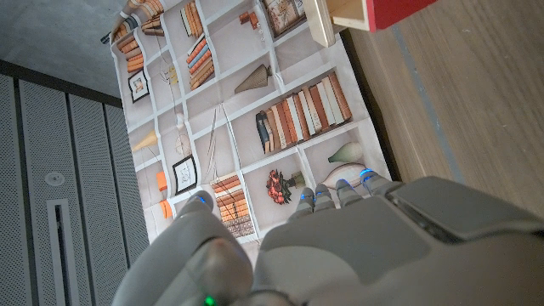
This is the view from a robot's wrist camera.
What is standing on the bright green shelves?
The shelves are white rather than green, and they hold books and decorative items.
Compared with the red drawer at (399, 13), is the spot at (330, 15) farther from the camera?
yes
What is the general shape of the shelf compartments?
Roughly rectangular
I'm wondering how far the spot at (96, 67) is from the red drawer at (399, 13).
1.693m
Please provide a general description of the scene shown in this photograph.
A grey robotic hand extends across the foreground, in front of a surface showing white shelves filled with books, framed pictures and decorative items. A wood-toned surface lies to the right, with part of a red and pale wooden object at the top. Dark perforated panels are visible on the left.
